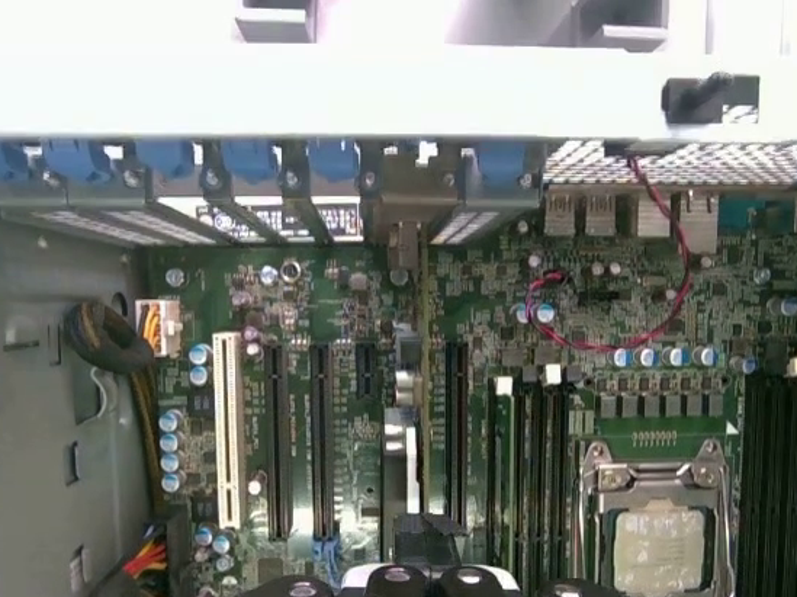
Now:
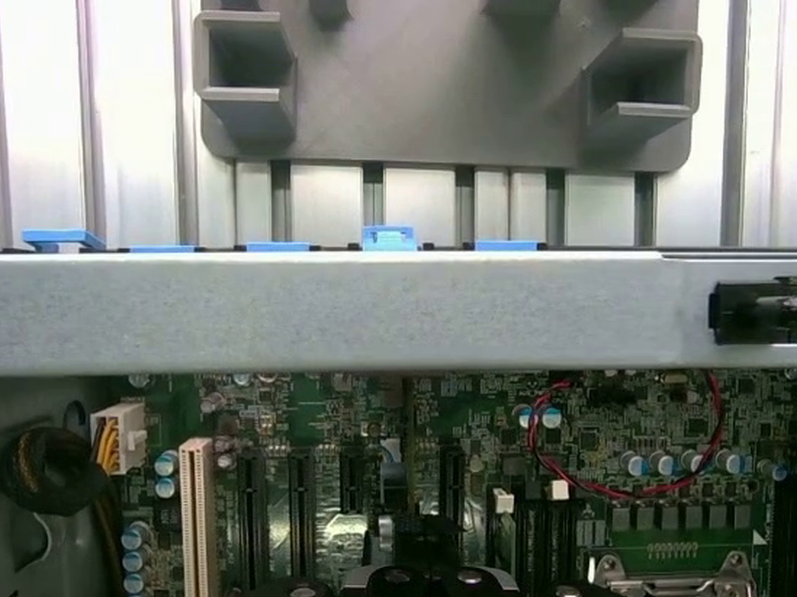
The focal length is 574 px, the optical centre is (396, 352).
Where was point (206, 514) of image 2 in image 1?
[237, 398]
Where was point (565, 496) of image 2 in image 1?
[558, 379]
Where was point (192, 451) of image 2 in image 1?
[224, 338]
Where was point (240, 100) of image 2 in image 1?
[270, 21]
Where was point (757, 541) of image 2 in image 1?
[730, 430]
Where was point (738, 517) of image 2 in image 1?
[712, 406]
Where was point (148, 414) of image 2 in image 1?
[183, 311]
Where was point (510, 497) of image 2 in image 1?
[508, 379]
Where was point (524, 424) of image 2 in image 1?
[521, 319]
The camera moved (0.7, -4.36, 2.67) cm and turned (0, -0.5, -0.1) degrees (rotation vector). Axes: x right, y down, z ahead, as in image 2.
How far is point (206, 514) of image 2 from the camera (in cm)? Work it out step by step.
Match in image 1: (237, 398)
Lens distortion: small
With the camera's turn undone = (237, 398) rotated by (0, 0.5, 0.1) degrees = (242, 398)
Parallax in y = 398 − 514 = -116 px
Pixels from centre = 398 − 352 = 46 px
Depth = (focal length × move down − pixels from centre × move ahead) / parallax = (574 × (-4.36) − 46 × 2.67) / (-116) = (-2502.64 − 122.82) / (-116) = -2625.46 / (-116) = 22.6 cm
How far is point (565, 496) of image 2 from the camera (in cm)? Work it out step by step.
Match in image 1: (558, 379)
Lens distortion: small
With the camera's turn undone = (558, 379) rotated by (0, 0.5, 0.1) degrees = (563, 379)
Parallax in y = 379 − 496 = -117 px
Pixels from centre = 379 − 352 = 27 px
Depth = (focal length × move down − pixels from centre × move ahead) / parallax = (574 × (-4.36) − 27 × 2.67) / (-117) = (-2502.64 − 72.09) / (-117) = -2574.73 / (-117) = 22.0 cm
